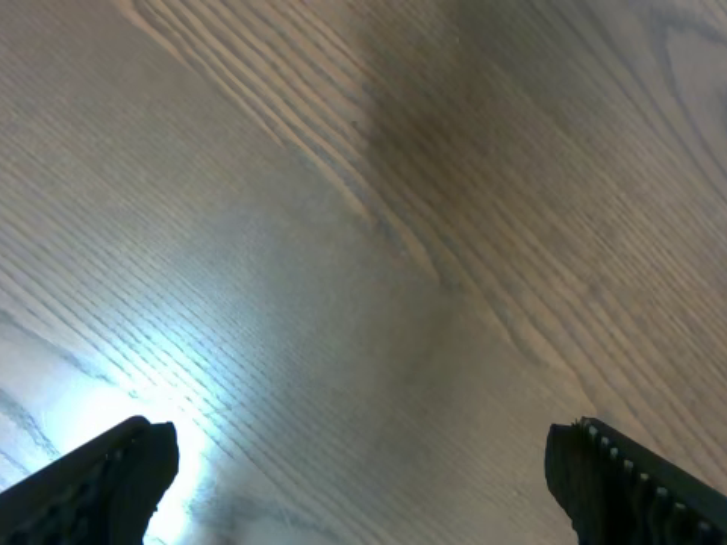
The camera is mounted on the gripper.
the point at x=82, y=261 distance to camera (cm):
31.2
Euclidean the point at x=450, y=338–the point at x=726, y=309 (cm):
22.6
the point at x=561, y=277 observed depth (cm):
36.0
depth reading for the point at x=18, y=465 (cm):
31.4
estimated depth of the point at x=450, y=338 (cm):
35.0
